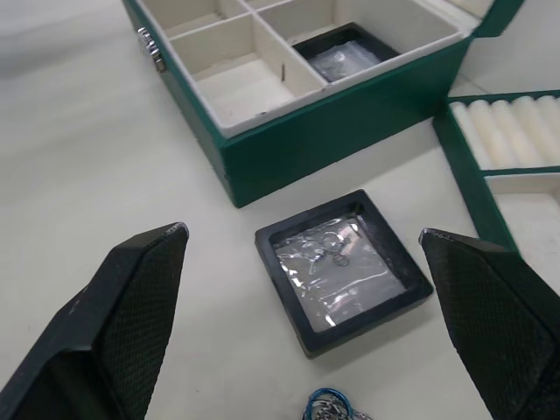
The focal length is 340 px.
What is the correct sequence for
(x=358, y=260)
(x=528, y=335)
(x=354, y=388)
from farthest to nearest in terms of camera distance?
(x=358, y=260) > (x=354, y=388) > (x=528, y=335)

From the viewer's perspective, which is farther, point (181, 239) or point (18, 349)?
point (18, 349)

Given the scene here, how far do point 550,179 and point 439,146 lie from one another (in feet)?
0.22

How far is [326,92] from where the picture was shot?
0.602ft

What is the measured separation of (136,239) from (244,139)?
0.340 feet

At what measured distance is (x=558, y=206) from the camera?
193 millimetres

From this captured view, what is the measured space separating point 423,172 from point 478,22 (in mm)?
97

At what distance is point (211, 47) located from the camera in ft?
0.90

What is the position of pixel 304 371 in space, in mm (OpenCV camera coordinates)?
(12, 78, 163)

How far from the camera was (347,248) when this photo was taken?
0.19 meters

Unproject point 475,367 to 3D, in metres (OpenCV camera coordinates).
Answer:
(0.044, 0.036, 0.077)

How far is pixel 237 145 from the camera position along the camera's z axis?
0.17m

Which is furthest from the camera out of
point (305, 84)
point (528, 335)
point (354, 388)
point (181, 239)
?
point (305, 84)

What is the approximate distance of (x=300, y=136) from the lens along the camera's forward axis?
0.19m

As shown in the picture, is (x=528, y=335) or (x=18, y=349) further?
(x=18, y=349)

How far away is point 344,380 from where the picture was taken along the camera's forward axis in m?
0.16

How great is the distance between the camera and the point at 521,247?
188 mm

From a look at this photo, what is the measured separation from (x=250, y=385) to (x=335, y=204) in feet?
0.34

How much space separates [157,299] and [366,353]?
0.12m

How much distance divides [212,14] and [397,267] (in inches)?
11.44

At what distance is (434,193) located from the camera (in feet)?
0.70

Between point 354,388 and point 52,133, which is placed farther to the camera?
point 52,133

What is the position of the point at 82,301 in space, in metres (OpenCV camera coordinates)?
(-0.035, 0.017, 0.061)
